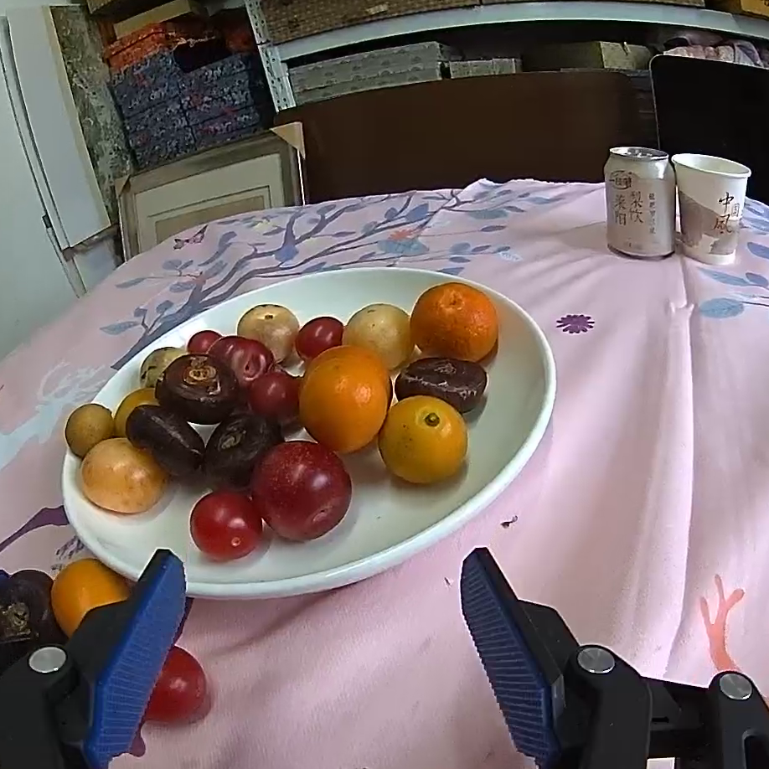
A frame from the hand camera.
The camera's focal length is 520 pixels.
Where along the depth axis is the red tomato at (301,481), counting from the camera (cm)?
18.9 cm.

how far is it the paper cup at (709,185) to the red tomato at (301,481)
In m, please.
0.386 m.

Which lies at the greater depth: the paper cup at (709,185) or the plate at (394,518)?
The paper cup.

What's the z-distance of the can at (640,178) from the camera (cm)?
32.2 cm.

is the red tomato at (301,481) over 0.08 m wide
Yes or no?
No.

